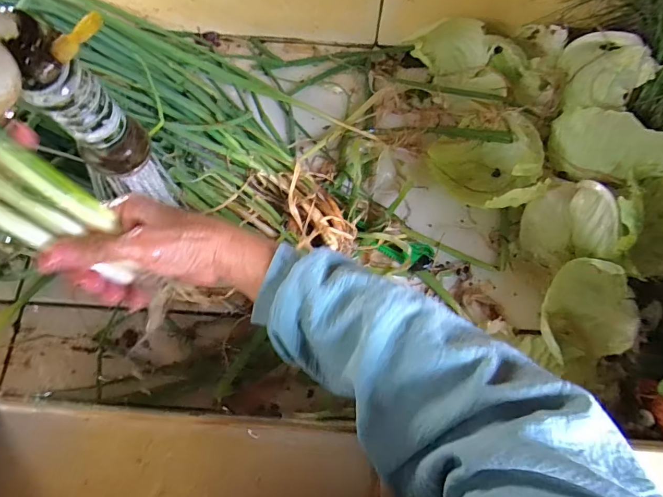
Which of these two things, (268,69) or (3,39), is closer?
(3,39)

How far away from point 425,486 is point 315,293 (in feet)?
0.427

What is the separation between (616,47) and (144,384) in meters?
0.642

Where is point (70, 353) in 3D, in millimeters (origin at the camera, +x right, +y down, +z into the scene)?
(-286, 116, 443)

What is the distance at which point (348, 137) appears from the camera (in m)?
0.532

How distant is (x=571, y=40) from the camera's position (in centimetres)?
50.0

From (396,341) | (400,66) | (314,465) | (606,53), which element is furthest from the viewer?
(400,66)

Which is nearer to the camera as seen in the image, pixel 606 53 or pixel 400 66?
pixel 606 53

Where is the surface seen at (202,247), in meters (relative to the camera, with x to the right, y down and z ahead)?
(-0.087, -0.001, 0.274)

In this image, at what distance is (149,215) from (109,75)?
347 mm

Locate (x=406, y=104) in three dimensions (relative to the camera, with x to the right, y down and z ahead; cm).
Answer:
(10.0, -19.4, 54.8)

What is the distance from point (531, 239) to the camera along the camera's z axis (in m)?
0.465

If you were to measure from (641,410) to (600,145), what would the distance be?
11.28 inches

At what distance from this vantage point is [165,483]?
276mm

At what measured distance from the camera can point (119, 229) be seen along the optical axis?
270 mm

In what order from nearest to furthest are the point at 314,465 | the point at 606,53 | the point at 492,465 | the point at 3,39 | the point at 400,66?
the point at 3,39
the point at 492,465
the point at 314,465
the point at 606,53
the point at 400,66

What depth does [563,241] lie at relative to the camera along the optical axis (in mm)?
443

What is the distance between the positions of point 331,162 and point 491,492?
400 millimetres

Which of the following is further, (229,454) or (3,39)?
(229,454)

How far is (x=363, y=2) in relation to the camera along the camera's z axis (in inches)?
20.66

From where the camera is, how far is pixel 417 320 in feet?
0.845

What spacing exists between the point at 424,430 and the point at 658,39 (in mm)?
505

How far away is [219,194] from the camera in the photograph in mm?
467
